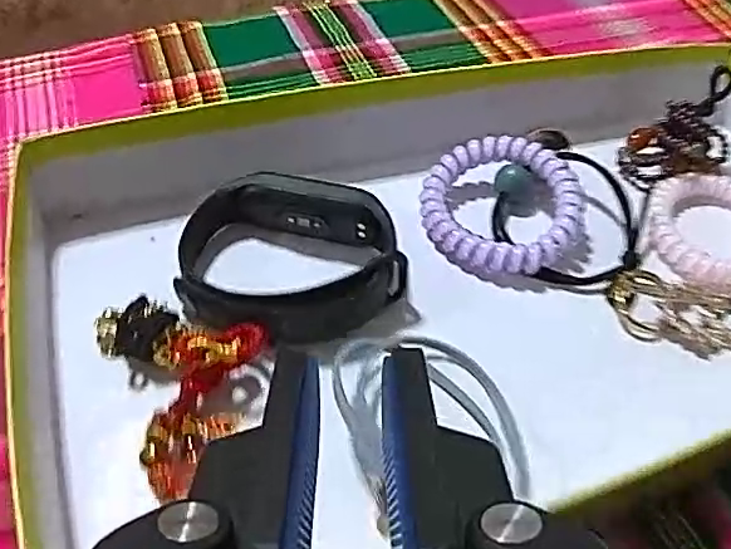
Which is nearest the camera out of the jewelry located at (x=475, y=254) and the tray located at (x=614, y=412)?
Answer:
the tray
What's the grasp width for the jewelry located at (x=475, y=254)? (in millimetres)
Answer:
approx. 52 millimetres
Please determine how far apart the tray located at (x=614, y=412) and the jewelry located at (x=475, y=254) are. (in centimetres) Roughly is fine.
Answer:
approx. 6 centimetres
